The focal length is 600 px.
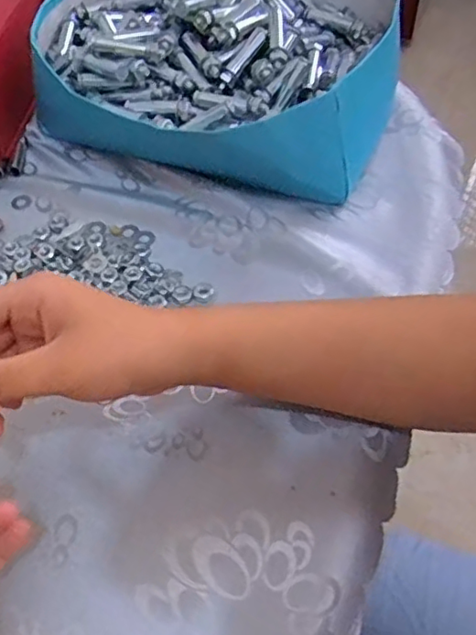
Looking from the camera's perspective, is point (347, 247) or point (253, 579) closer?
point (253, 579)

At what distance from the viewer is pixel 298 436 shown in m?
0.35

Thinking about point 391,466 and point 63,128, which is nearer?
point 391,466

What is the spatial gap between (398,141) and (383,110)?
0.03m

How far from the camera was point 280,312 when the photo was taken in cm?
31.5

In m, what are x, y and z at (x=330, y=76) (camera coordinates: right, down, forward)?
(0.072, -0.187, 0.463)

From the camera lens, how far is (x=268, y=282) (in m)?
0.42

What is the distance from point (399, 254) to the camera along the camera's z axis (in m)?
0.43

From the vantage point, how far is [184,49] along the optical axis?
460mm

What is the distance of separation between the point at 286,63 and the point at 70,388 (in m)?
0.32

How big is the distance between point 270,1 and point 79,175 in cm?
21.8

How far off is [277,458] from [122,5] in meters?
0.41

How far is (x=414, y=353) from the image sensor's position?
12.69 inches

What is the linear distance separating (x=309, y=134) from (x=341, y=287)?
10.7cm

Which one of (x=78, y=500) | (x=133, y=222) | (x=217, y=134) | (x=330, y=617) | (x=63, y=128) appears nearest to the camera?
(x=330, y=617)

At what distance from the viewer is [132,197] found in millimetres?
478

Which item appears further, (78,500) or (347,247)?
(347,247)

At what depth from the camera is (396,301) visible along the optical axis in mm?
346

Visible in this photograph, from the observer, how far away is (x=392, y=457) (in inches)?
13.88

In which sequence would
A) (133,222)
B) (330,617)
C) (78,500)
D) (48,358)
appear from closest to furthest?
(48,358)
(330,617)
(78,500)
(133,222)

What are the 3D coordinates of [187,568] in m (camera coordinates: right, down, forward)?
(-0.026, 0.129, 0.308)

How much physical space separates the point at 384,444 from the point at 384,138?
0.28 meters

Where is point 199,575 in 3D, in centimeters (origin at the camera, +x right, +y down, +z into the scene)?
(-2.0, 13.1, 30.6)
